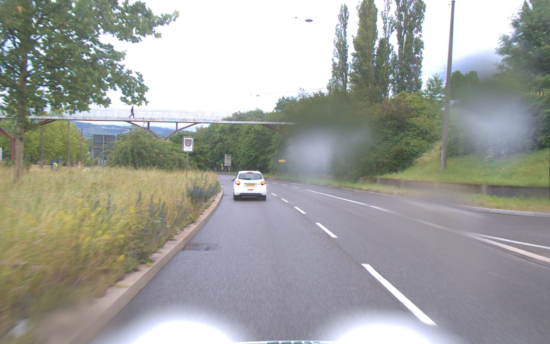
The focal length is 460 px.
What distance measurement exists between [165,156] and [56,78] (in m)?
24.8

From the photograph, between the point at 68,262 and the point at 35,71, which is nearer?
the point at 68,262

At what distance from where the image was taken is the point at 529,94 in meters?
26.6

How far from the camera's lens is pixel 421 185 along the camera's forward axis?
28.5 metres

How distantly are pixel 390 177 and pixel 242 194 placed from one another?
15.7m

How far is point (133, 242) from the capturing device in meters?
6.98

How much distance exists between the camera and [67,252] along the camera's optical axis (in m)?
4.99

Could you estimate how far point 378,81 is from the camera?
255ft

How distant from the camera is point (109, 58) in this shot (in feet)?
36.5

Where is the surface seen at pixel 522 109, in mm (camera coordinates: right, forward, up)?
(13751, 26154, 3196)

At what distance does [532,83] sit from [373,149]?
1406 centimetres

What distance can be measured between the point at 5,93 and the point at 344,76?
6966 cm

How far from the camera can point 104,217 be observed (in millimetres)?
7396

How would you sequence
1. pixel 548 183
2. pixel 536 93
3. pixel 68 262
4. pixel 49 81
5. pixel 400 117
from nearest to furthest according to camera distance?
1. pixel 68 262
2. pixel 49 81
3. pixel 548 183
4. pixel 536 93
5. pixel 400 117

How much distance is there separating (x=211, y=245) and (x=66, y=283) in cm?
480

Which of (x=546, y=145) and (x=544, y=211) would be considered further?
(x=546, y=145)

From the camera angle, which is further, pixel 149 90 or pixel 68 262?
pixel 149 90

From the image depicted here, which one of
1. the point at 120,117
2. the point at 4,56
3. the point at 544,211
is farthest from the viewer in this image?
the point at 120,117

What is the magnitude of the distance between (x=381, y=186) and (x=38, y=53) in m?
24.5

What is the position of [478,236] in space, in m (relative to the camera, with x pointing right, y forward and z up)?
(4.71, 10.97, -1.53)

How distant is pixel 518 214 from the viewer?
655 inches

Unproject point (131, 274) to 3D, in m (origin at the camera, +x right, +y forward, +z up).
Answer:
(-1.96, 6.14, -1.33)

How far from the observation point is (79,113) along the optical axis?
48.4 feet
